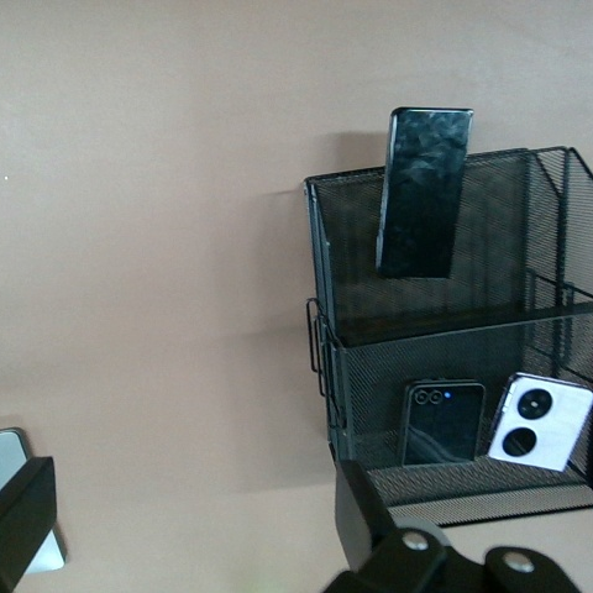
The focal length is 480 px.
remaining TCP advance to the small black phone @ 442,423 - 284 millimetres
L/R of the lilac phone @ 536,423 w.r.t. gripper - right
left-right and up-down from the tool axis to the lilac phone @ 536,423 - 299 millimetres to the right, then 89 millimetres down
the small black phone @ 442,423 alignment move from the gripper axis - 218 millimetres to the right, then 94 millimetres down
